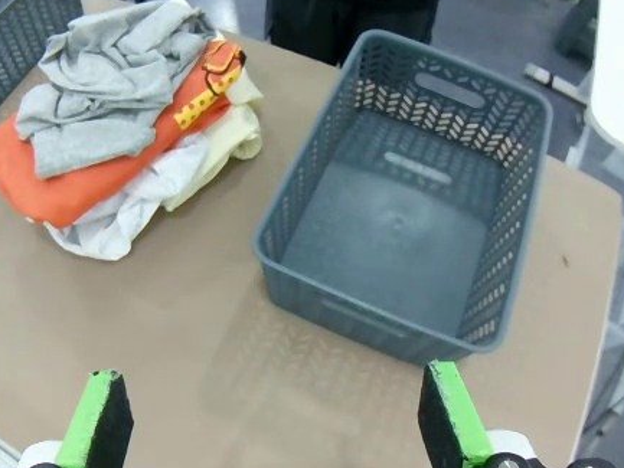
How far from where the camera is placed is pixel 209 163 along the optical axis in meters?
0.542

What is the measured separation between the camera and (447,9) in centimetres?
208.3

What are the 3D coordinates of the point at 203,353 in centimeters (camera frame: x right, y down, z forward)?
(-10.7, 11.9, 50.4)

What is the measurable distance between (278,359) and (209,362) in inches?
2.70

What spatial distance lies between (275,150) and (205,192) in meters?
0.099

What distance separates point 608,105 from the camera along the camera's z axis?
70.9cm

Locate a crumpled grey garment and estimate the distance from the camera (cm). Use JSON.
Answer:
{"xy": [108, 79], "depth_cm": 47.4}

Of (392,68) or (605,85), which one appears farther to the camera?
(605,85)

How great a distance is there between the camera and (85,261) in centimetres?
53.6

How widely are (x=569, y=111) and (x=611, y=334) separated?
0.927 meters

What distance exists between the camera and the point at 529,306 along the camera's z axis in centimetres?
55.1

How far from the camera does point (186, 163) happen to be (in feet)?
1.713

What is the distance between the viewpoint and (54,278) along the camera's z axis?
1.721 ft

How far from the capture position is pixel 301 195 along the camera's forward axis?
53.0cm

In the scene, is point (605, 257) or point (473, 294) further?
point (605, 257)

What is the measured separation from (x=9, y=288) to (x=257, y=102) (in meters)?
0.373

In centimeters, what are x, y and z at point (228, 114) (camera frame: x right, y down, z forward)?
(-9.0, -13.0, 55.4)
